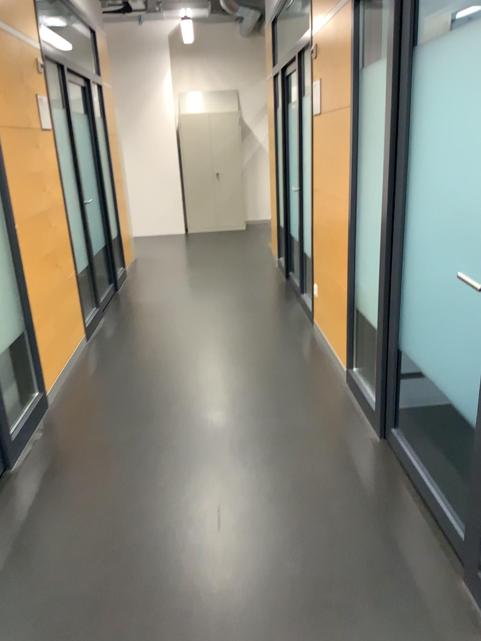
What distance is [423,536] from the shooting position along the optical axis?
197cm

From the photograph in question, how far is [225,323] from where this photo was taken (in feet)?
14.6

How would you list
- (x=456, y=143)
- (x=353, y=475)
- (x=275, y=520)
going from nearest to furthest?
(x=456, y=143)
(x=275, y=520)
(x=353, y=475)

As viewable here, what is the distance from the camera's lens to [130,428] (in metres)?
2.86

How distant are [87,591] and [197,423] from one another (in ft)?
3.78

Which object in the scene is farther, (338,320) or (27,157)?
(338,320)

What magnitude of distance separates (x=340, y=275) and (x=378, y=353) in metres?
0.92

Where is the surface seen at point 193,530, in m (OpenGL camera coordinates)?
(-0.18, -0.85, -2.07)

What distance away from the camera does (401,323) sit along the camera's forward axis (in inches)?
92.6

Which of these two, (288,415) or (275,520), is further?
(288,415)

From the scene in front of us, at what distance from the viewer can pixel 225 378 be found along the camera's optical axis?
342 cm

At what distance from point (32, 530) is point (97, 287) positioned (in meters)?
2.93

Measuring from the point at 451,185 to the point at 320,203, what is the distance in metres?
1.91

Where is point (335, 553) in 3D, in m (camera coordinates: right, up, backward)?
(0.35, -0.87, -1.92)

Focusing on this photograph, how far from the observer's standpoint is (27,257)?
304cm

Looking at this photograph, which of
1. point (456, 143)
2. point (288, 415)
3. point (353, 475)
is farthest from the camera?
point (288, 415)

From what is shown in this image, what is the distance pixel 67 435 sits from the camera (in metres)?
2.82

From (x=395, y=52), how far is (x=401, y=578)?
1951mm

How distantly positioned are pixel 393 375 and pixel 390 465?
409 millimetres

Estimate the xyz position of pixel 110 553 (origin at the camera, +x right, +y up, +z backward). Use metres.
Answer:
(-0.48, -0.89, -1.98)

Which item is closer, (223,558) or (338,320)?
(223,558)

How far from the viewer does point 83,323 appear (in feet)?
13.1

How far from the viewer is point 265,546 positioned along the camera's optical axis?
6.49 feet
